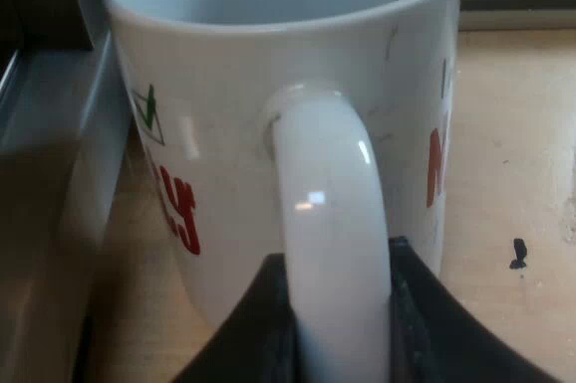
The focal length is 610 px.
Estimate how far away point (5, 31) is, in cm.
19.1
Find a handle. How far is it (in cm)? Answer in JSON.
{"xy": [335, 231], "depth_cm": 9.0}
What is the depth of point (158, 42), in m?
0.116
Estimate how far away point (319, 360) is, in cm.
9.0
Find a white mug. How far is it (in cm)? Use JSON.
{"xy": [286, 49], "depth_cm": 11.0}
